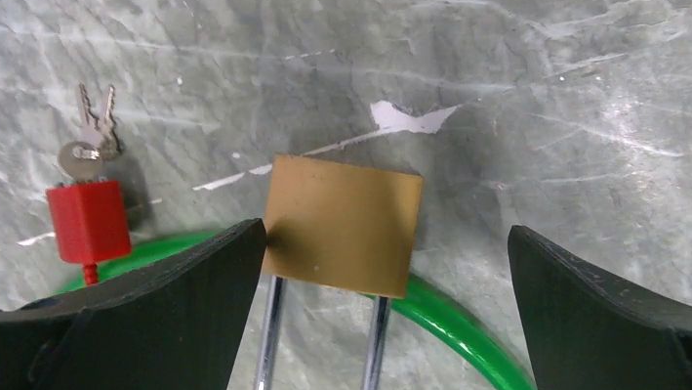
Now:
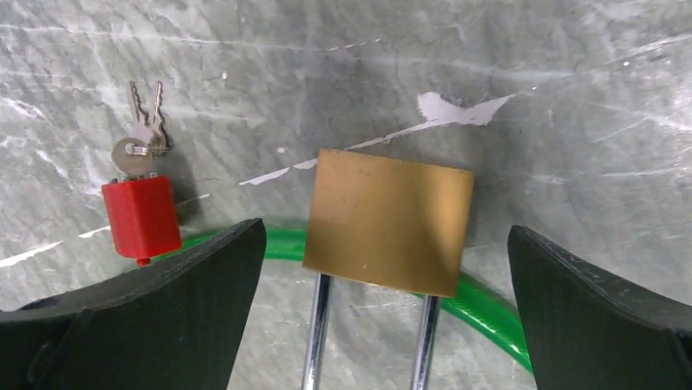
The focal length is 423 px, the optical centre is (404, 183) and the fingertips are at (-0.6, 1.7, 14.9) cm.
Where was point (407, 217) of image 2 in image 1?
[360, 220]
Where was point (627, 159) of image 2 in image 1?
[564, 166]
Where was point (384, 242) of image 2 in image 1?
[337, 245]
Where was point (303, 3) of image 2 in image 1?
[259, 12]
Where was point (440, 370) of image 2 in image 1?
[393, 372]
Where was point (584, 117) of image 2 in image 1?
[525, 127]
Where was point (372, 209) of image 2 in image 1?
[325, 212]
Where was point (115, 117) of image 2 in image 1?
[62, 120]
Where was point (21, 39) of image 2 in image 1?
out of view
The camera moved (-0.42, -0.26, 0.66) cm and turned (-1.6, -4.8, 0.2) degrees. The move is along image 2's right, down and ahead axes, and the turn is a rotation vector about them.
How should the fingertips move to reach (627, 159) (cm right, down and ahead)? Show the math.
Same point in image 1: (564, 166)
Lens distortion: small
Without the rotation = (564, 166) rotated by (1.6, 4.8, -0.2) degrees = (606, 153)
Shift in x = 606 - 627 = -21 px
Pixels from centre = 606 - 404 = 202 px
Depth = (focal length × move right - pixels from centre × move ahead) / shift = (423 × (-0.42) - 202 × 0.66) / (-21) = (-177.66 - 133.32) / (-21) = -310.98 / (-21) = 14.8 cm
Right of the camera = (x - centre x) × depth / focal length = (627 - 404) × 14.8 / 423 = 7.8 cm
Down from the camera = (y - centre y) × depth / focal length = (159 - 183) × 14.8 / 423 = -0.8 cm
From the fingertips = (right, down, depth) - fingertips = (7.8, -0.8, 14.8) - (-0.6, 1.7, 14.9) = (8.4, -2.5, -0.1) cm
If I closed now, would that point be between the fingertips? no
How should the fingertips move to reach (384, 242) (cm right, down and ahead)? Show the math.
Same point in image 1: (337, 245)
Lens distortion: small, but there's too little parallax to triangulate reliably
Depth ≈ 14.6 cm
Right of the camera = (x - centre x) × depth / focal length = (384 - 404) × 14.6 / 423 = -0.7 cm
Down from the camera = (y - centre y) × depth / focal length = (242 - 183) × 14.6 / 423 = 2.0 cm
From the fingertips = (right, down, depth) - fingertips = (-0.7, 2.0, 14.6) - (-0.6, 1.7, 14.9) = (-0.1, 0.3, -0.3) cm
If I closed now, would that point be between the fingertips? yes
